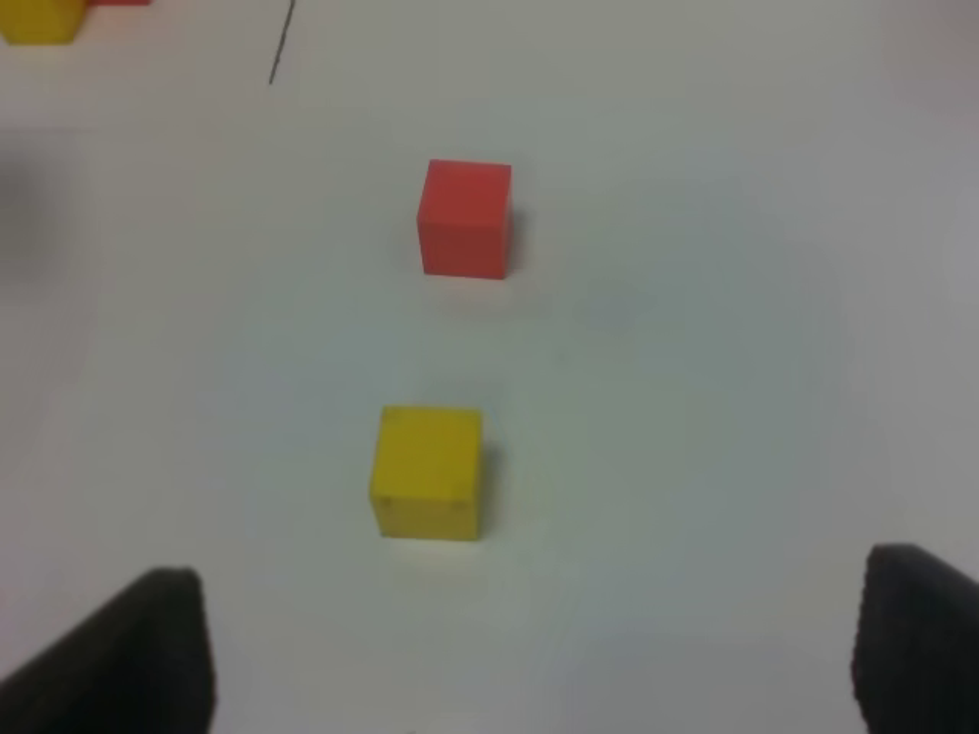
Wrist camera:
Input: From this photo, how wide is the yellow block at (429, 473)?
Options: 148 mm | 43 mm | 80 mm | 23 mm
Output: 43 mm
Input: Along the viewing direction, how far away is the yellow block at (429, 473)?
Options: 77 mm | 167 mm | 35 mm | 362 mm
Output: 362 mm
Input: How wide is the red block at (467, 219), so I know how far to open the claw?
Options: 43 mm | 89 mm
Output: 43 mm
